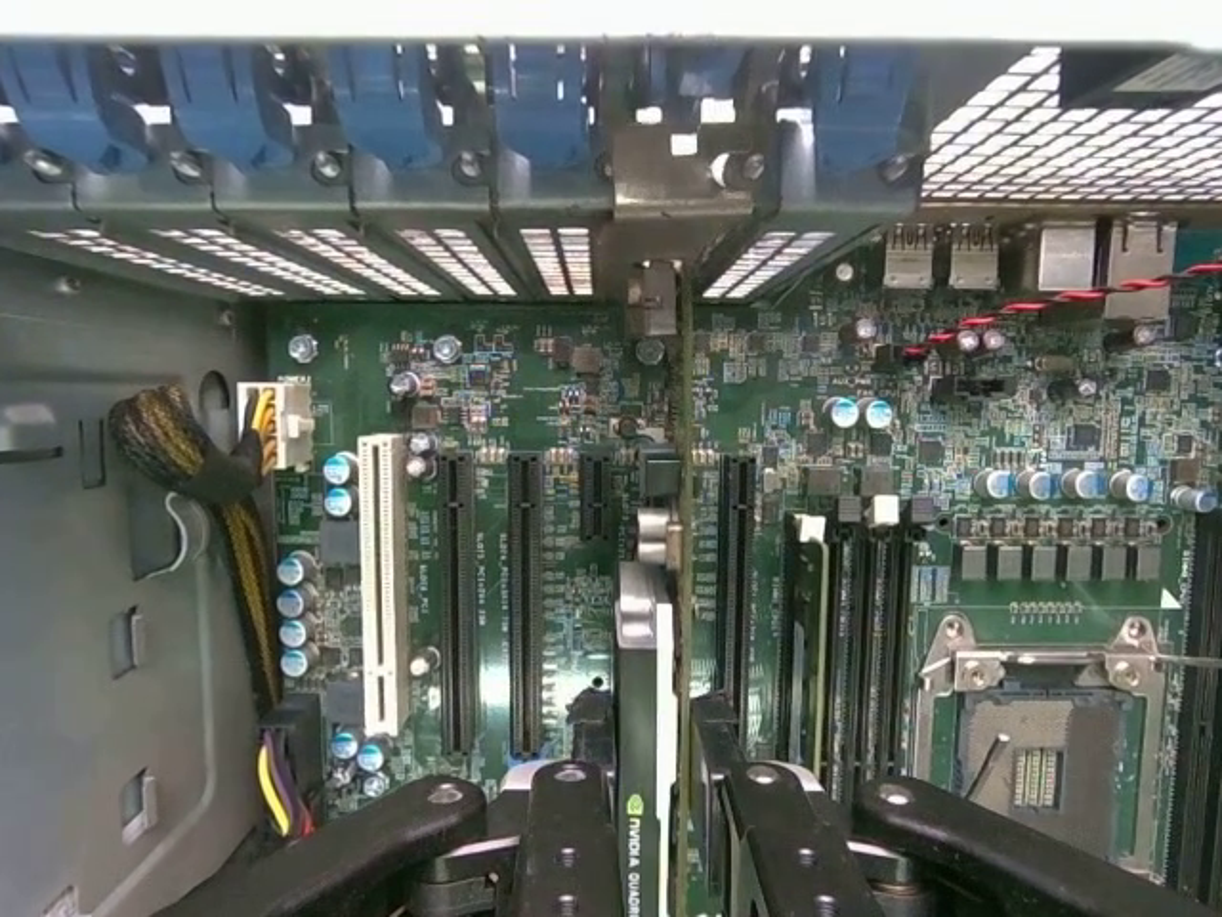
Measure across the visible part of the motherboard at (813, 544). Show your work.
True size ≈ 27.6 cm
Opposite edges: (276, 504), (1192, 573)
Size in pixels = √((1192 − 276)² + (573 − 504)²) = 919 px
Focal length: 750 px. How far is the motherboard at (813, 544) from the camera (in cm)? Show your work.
Distance from the camera = focal length × true size / size in pixels = 750 × 27.6 / 919 = 22.5 cm
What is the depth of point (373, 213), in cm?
11.1
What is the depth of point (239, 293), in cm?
19.3
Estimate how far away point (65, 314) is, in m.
0.146
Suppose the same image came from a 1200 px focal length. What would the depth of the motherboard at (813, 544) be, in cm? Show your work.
Distance from the camera = focal length × true size / size in pixels = 1200 × 27.6 / 919 = 36.0 cm
